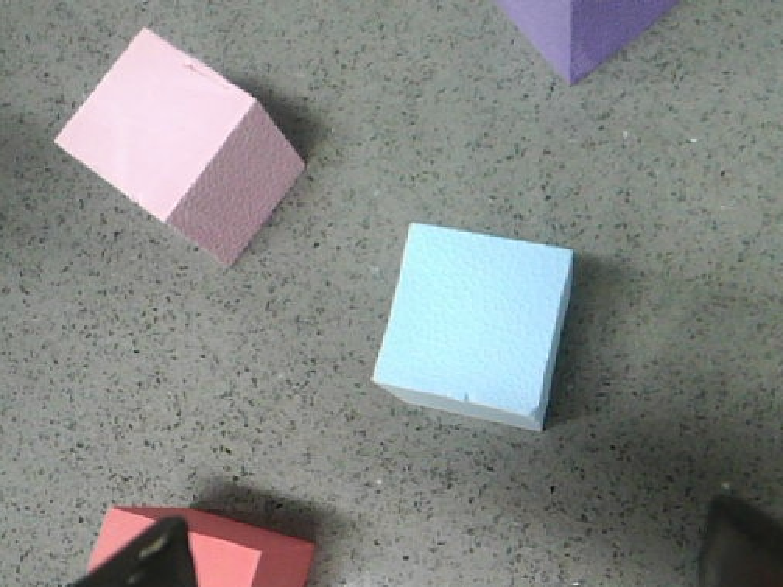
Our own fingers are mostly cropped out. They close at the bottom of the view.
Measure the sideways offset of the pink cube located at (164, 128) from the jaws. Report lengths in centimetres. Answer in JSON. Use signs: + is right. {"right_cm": -11.3}
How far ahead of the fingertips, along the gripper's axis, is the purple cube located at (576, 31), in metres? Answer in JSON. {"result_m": 0.235}
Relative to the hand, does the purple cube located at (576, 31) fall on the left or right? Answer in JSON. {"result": "right"}
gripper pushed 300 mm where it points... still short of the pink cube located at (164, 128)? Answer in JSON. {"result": false}
